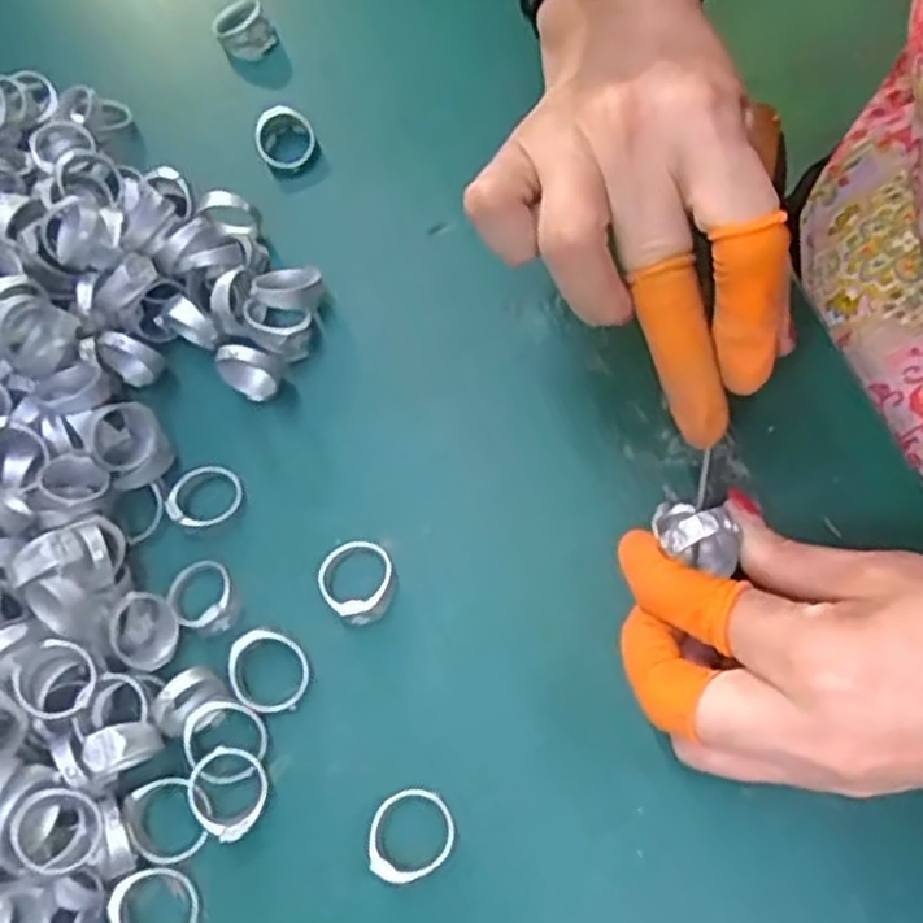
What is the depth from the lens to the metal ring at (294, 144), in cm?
39.3
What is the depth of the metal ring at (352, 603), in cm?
32.2
